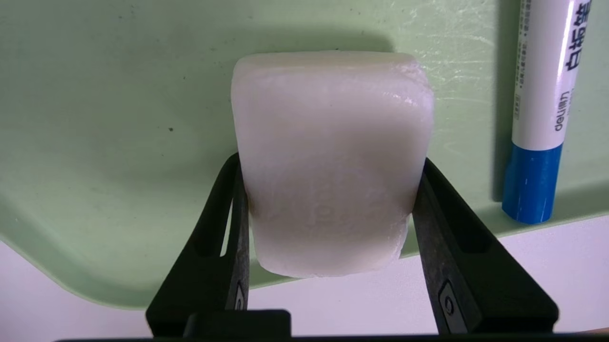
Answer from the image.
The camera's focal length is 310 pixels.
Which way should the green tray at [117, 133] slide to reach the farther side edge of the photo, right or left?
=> right
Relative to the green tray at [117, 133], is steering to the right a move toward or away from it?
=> away from
